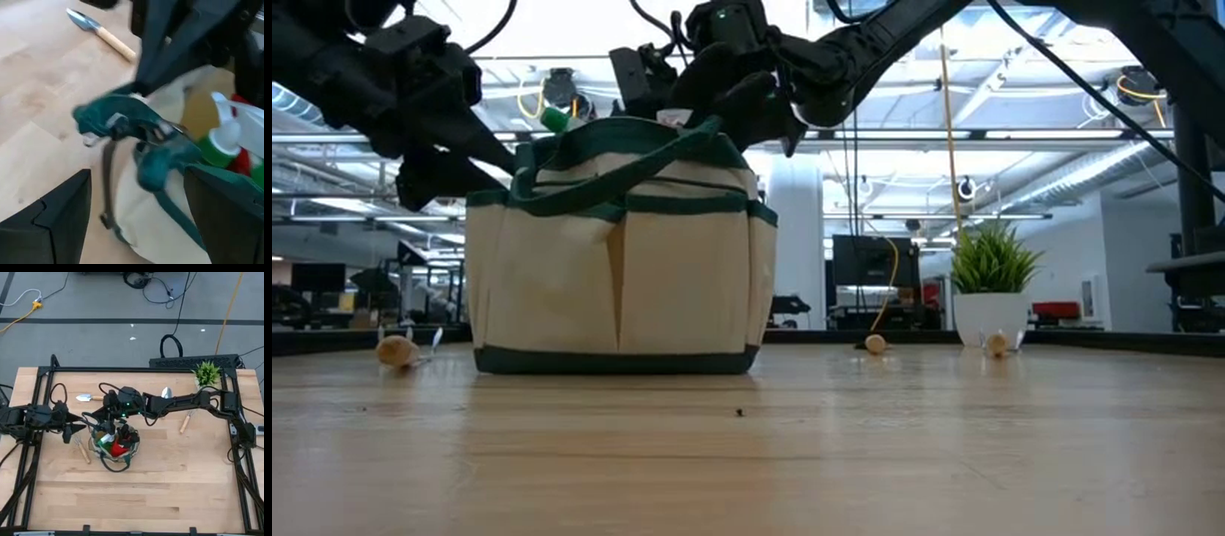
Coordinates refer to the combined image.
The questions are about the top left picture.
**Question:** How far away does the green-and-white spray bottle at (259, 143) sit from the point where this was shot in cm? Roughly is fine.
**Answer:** About 16 cm

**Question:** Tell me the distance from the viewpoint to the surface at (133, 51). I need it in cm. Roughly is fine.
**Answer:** About 44 cm

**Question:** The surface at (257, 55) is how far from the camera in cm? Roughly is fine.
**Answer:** About 20 cm

